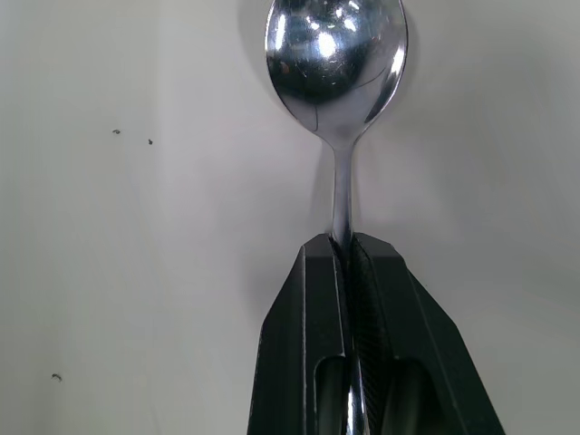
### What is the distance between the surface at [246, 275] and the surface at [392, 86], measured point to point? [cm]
6.6 centimetres.

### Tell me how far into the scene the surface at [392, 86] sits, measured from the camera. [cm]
9.6 centimetres.

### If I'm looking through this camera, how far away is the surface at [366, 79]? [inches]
3.8 inches.

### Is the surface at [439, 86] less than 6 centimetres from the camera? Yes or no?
No.

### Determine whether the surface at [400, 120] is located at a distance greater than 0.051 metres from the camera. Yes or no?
Yes.

